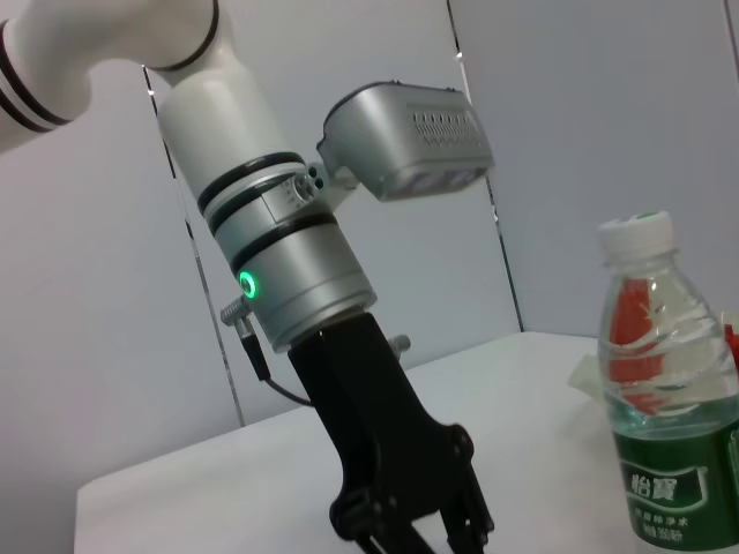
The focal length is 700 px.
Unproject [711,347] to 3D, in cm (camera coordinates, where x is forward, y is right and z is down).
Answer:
(30.8, 14.6, 3.0)

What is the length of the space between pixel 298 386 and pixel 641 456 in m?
0.622

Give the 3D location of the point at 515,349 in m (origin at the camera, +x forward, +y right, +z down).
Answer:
(0.910, 0.180, 0.092)

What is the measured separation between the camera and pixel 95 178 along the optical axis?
0.812 metres

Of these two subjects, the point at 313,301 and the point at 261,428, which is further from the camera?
the point at 261,428

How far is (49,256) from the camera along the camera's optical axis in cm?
79.7

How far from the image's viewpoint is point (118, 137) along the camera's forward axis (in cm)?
82.0

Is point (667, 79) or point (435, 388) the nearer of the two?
point (667, 79)

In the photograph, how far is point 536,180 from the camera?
0.878 meters

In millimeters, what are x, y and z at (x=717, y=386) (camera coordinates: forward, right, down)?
(304, 146, 46)

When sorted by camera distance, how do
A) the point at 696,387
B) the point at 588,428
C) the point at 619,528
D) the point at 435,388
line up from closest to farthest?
the point at 696,387
the point at 619,528
the point at 588,428
the point at 435,388

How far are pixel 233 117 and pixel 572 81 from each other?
1.718 feet

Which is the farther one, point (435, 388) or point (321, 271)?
point (435, 388)

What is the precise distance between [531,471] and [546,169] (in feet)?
1.465

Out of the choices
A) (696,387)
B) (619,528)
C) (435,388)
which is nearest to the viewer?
(696,387)

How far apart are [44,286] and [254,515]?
402 millimetres

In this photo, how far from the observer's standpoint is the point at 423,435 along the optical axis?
33.9 centimetres

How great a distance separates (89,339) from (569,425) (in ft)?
1.783

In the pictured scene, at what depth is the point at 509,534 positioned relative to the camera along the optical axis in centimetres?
43.3

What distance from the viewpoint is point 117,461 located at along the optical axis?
822 mm

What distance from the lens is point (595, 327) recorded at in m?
0.857

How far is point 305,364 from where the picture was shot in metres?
0.347

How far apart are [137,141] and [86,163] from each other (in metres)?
0.063
